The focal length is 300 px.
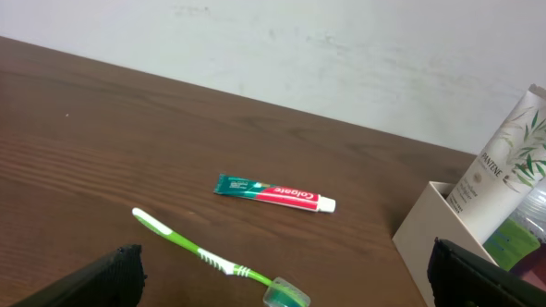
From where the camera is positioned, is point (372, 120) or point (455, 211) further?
point (372, 120)

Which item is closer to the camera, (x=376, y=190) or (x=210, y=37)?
(x=376, y=190)

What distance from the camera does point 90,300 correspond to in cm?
7.2

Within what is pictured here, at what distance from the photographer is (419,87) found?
0.576 m

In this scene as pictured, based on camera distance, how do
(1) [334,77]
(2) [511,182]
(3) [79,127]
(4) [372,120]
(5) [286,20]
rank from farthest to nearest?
1. (4) [372,120]
2. (1) [334,77]
3. (5) [286,20]
4. (3) [79,127]
5. (2) [511,182]

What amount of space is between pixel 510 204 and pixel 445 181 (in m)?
0.289

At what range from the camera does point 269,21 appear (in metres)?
0.537

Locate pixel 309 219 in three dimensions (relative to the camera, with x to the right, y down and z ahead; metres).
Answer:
(0.045, 0.080, 0.362)

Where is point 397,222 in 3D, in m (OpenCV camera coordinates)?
(0.166, 0.091, 0.393)

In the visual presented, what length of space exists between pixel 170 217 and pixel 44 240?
10.6 centimetres

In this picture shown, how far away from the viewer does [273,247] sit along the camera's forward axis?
0.315 meters

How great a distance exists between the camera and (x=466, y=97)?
58.0cm

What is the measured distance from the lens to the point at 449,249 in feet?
0.274

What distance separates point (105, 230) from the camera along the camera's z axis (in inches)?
11.26

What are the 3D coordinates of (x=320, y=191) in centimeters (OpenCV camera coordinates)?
(6.5, 5.3, 41.1)

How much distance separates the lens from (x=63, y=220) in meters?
0.284

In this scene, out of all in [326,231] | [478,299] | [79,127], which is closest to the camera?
[478,299]

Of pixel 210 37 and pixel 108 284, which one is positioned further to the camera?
pixel 210 37

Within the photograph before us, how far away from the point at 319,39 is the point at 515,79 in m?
0.385

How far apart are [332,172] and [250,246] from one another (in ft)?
0.653

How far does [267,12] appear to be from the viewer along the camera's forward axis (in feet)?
1.735

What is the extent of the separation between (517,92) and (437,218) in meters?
0.456

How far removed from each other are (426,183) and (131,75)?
22.55 inches
